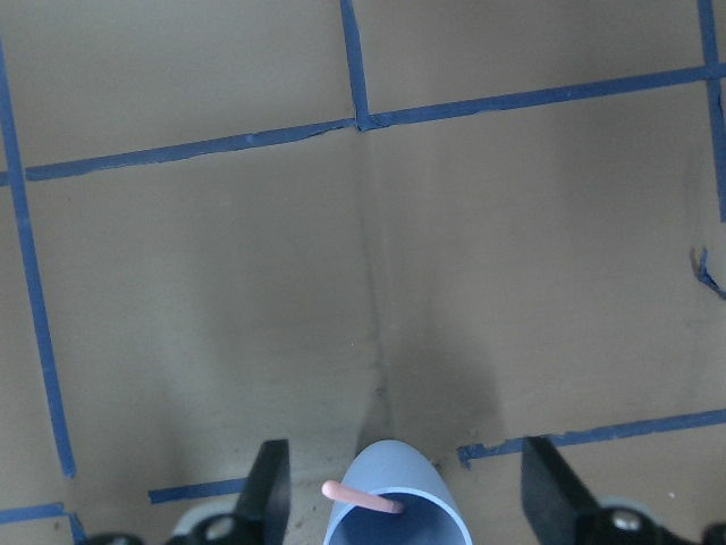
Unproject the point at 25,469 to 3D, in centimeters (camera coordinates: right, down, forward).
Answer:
(-24.8, 14.4, 37.5)

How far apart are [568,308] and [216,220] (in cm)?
25.4

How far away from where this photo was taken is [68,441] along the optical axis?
37.4 centimetres

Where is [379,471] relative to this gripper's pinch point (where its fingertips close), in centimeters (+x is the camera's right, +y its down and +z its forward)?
(-0.5, 5.4, 13.5)

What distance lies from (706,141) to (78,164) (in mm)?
436

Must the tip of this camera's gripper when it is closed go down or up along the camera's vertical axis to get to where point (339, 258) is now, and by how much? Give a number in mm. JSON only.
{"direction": "up", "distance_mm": 67}

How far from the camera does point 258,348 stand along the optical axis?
369 mm

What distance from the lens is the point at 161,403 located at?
14.64 inches

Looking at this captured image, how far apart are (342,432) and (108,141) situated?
10.27 inches

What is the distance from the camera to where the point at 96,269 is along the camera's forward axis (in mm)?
368

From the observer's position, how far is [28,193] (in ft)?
1.201

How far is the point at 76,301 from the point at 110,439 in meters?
0.102

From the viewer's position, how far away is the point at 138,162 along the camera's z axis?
0.365 meters

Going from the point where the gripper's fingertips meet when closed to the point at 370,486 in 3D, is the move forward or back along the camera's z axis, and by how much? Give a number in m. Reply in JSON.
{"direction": "forward", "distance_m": 0.114}

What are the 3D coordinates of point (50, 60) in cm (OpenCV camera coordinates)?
(-22.2, -14.5, 36.2)

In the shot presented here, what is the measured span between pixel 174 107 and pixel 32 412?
9.43 inches

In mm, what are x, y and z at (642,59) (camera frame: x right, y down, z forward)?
(187, -144, 358)

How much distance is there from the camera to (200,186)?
365mm

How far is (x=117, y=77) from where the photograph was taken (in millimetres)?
362

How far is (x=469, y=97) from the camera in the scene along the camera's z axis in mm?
361

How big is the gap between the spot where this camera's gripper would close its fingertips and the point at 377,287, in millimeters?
212

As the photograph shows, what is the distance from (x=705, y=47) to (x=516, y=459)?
0.314 metres
